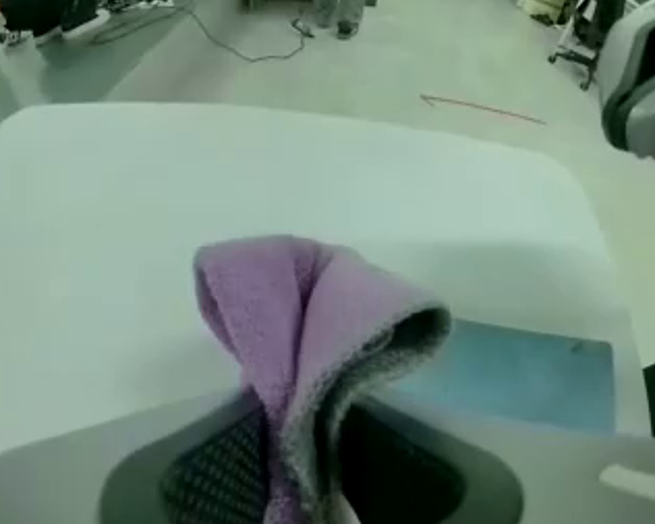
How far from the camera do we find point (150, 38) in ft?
3.471

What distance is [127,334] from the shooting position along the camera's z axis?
0.549 feet

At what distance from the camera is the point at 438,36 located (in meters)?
1.805

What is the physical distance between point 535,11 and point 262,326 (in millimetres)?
4233

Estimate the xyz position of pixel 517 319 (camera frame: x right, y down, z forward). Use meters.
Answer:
(0.124, 0.040, 0.191)

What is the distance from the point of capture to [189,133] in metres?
0.245

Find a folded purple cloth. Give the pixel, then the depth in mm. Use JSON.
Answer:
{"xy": [305, 311], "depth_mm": 99}

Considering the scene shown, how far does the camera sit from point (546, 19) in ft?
7.818

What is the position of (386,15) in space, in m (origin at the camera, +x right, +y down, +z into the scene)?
(0.482, -1.839, 1.918)

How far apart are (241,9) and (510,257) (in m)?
2.561

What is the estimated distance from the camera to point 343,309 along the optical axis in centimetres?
9.2

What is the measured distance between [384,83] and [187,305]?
1626mm

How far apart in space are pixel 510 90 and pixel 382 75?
0.804 m

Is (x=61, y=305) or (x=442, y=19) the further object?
(x=442, y=19)

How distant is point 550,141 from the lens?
4.460ft

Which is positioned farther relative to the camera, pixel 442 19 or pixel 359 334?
pixel 442 19

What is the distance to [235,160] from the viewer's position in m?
0.236

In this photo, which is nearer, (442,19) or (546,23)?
(442,19)
